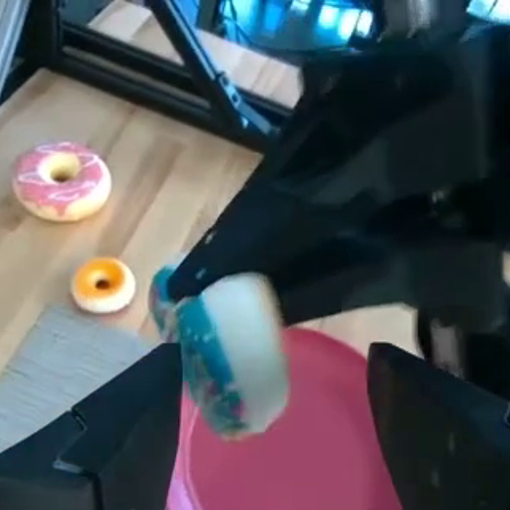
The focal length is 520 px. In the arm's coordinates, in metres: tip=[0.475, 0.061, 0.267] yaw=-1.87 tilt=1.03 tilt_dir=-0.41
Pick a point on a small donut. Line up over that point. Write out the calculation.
Small donut: at (226, 363)
Where the gripper would land: (287, 373)
Gap right in the image ≈ -0.014 m
Gap up in the image ≈ -0.002 m
Image right, in the arm's axes = (cos(yaw), sin(yaw)) = (cos(-1.87), sin(-1.87)) = (-0.295, -0.956)
Image up, in the arm's axes = (-sin(yaw), cos(yaw)) = (0.956, -0.295)
Move = gap right × image right + gap up × image up = -0.014 × (-0.295, -0.956) + (-0.002) × (0.956, -0.295) = (0.002, 0.014) m
Target = tip + move = (0.475, 0.061) + (0.002, 0.014) = (0.477, 0.075) m
Length of the move = √(0.002² + 0.014²) = 0.014 m
Lined up before moving (within 0.02 m)? 0.014 < 0.02, so yes
